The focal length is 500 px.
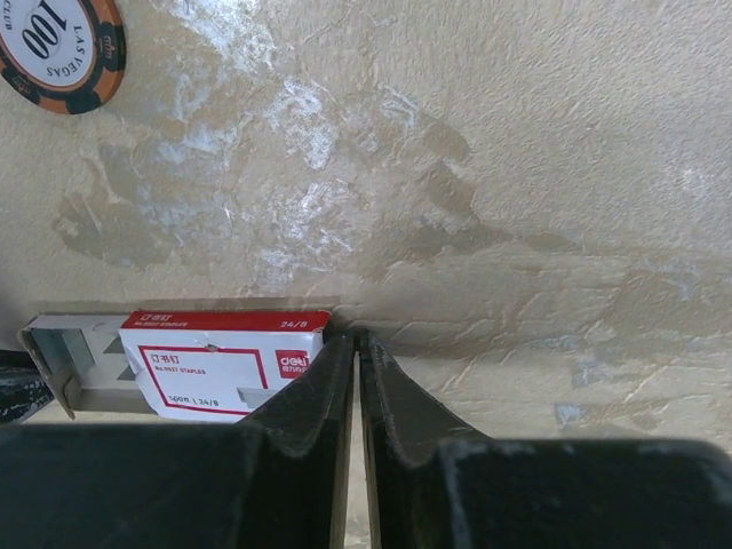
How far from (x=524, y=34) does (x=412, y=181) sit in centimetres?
4.0

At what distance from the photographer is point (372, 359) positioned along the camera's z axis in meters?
0.12

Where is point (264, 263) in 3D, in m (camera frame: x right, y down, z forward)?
(-0.030, -0.003, 0.145)

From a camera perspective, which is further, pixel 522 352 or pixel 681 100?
pixel 522 352

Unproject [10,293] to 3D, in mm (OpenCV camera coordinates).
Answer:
(-126, 7, 172)

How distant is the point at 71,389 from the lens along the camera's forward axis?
0.18 metres

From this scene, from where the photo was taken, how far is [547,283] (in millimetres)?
130

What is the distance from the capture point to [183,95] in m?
0.12

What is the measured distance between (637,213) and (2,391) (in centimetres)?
19.8

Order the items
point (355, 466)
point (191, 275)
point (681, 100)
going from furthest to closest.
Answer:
point (355, 466) > point (191, 275) > point (681, 100)

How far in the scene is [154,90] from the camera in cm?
12.5

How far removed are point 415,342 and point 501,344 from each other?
0.03m

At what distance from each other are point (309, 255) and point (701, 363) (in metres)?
0.11

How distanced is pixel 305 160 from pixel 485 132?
44 mm

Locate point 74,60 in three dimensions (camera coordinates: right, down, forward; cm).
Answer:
(-7.2, -5.3, 12.1)

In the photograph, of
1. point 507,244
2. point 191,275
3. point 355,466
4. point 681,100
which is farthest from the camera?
point 355,466

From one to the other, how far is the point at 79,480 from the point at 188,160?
0.11 m

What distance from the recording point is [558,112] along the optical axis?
10.9 cm

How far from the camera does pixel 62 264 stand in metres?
0.16

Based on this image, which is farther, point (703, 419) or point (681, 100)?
point (703, 419)

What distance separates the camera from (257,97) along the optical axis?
12.0 cm

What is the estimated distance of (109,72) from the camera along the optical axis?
0.397 ft

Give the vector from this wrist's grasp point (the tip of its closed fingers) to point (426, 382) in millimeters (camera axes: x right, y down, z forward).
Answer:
(23, 6, 7)

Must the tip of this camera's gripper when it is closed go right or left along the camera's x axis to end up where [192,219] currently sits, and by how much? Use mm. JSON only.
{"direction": "left", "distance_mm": 45}

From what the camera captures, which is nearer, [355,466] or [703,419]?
[703,419]

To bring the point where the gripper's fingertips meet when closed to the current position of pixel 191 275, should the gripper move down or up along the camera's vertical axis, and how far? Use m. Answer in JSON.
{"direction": "up", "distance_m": 0.028}

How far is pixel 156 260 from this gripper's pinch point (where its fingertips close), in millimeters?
69
